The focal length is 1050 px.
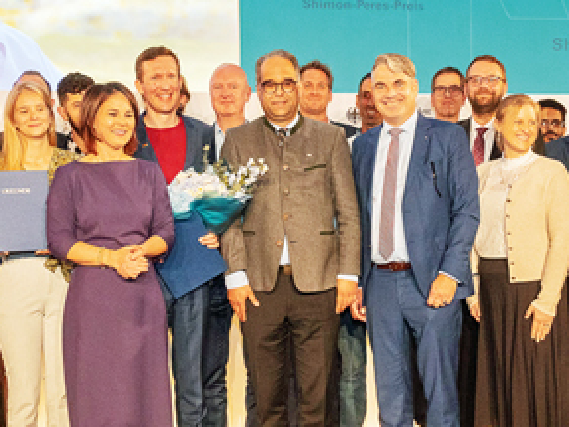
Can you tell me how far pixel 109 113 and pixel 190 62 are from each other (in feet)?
7.96

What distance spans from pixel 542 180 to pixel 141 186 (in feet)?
4.87

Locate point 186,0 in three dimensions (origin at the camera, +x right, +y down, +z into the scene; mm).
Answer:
(-553, -1226, 6222)

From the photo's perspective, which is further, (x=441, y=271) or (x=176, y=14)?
(x=176, y=14)

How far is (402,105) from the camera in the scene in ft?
13.1

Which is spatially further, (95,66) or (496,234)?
(95,66)

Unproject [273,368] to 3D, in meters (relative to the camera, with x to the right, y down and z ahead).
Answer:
(-0.04, 0.58, 3.98)

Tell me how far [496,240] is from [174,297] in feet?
4.05

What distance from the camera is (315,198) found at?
3966mm

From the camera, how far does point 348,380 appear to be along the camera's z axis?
4293 millimetres

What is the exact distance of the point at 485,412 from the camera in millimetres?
4007

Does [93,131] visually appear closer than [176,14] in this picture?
Yes

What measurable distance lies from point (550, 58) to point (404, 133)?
102 inches

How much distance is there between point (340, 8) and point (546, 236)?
2.70 m

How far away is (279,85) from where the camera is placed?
4.03 meters

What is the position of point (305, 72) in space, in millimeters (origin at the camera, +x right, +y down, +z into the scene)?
(100, -666, 4999)

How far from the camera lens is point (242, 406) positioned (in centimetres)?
538

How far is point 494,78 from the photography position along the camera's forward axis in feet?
15.9

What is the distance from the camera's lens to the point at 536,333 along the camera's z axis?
12.8 feet

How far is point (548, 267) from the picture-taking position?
3.91m

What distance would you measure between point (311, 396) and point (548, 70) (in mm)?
3154
